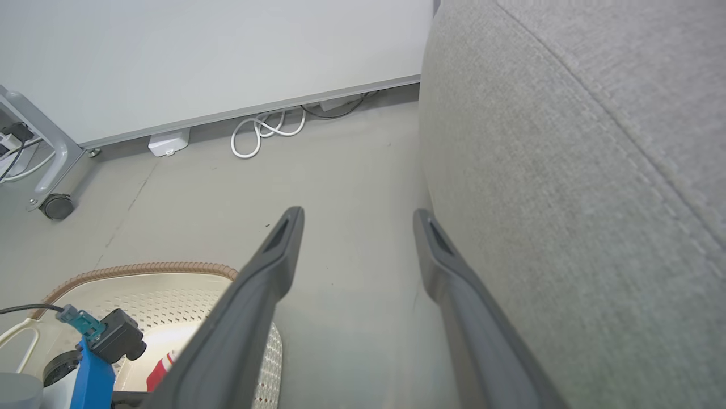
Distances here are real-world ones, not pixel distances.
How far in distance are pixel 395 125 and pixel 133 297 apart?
58.1 cm

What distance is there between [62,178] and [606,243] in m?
1.002

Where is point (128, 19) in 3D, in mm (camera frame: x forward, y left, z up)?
(494, 436, 344)

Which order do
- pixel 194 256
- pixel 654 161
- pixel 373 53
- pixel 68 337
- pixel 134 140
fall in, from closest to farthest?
pixel 654 161 → pixel 68 337 → pixel 194 256 → pixel 373 53 → pixel 134 140

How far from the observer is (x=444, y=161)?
0.259 metres

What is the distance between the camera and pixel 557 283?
0.110 m

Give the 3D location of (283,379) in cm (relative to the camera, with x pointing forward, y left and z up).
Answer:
(36.7, 10.3, -23.9)

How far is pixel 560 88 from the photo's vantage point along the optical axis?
0.127m

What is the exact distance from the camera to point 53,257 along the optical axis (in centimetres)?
57.0

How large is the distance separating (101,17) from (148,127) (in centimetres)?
25.6

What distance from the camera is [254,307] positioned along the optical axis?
6.8 centimetres

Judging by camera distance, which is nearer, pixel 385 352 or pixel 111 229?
pixel 385 352

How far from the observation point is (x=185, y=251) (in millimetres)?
524

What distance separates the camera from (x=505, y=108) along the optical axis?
0.157 meters

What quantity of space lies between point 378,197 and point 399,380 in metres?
0.301

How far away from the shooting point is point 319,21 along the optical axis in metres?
0.531

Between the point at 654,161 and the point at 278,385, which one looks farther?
the point at 278,385

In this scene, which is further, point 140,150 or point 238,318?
point 140,150

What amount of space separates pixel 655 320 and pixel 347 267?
15.78 inches

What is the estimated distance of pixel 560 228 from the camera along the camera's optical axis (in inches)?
4.44

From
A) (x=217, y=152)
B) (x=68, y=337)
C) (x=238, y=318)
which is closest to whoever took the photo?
(x=238, y=318)

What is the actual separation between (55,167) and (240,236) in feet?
1.849

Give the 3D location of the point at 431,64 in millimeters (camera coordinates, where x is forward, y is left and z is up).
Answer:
(287, -75, 144)
